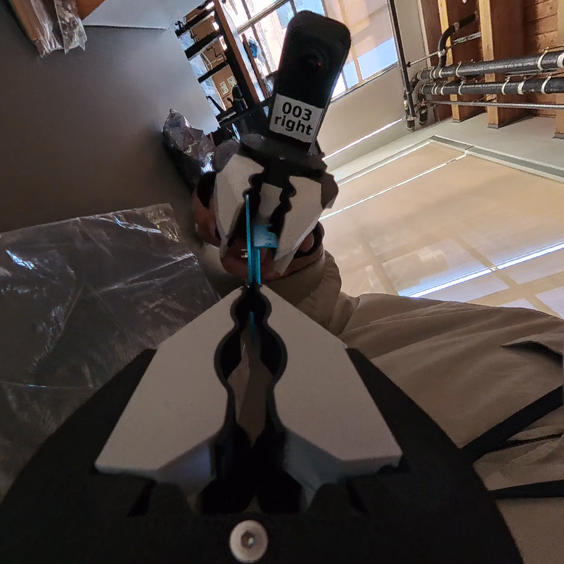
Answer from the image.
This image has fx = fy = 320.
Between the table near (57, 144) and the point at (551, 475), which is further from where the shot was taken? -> the point at (551, 475)
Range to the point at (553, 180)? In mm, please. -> 3113 mm
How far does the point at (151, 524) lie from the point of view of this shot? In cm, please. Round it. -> 5 cm
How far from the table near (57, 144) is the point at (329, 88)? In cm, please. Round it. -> 19 cm
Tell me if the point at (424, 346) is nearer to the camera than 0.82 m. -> yep
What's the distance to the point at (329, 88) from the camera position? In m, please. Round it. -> 0.26 m
